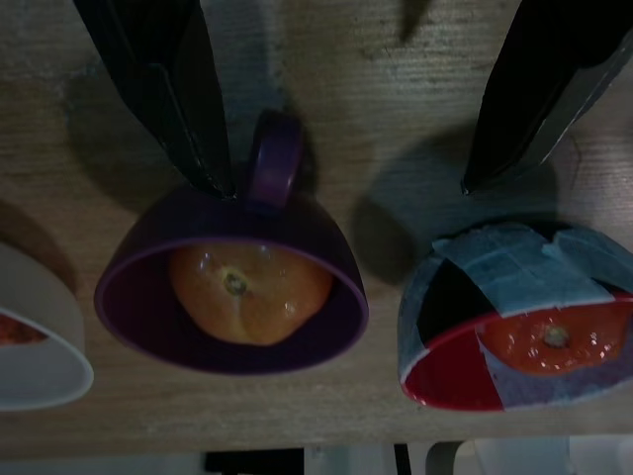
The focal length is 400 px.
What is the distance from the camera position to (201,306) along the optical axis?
0.524 ft

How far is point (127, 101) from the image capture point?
7.0 centimetres

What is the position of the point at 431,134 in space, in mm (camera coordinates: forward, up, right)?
(168, 42, 48)

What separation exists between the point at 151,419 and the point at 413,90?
1.133 feet

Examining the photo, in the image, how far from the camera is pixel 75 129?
0.161m

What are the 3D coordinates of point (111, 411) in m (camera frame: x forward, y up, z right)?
(0.338, -0.150, -0.174)

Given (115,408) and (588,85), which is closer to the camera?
(588,85)

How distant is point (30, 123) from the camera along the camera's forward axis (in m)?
0.159

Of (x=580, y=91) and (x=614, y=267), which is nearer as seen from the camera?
(x=580, y=91)

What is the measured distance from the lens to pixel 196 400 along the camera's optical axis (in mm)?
331

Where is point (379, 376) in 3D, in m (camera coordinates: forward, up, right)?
(0.315, -0.112, 0.050)

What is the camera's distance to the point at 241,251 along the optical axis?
14.6 centimetres

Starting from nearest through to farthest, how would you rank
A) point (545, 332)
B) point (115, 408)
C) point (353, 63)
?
point (353, 63) < point (545, 332) < point (115, 408)

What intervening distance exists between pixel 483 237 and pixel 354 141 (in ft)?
0.253

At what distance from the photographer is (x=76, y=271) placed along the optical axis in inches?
8.35

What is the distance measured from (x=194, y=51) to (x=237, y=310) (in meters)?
0.106

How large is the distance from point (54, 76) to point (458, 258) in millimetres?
179

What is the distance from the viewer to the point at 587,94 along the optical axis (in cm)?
6.8

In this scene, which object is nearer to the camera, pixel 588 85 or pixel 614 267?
pixel 588 85

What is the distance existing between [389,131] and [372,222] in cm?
5.0

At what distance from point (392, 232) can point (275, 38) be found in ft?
0.354

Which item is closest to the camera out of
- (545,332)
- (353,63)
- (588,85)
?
(588,85)

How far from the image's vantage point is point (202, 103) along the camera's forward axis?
8.0 cm
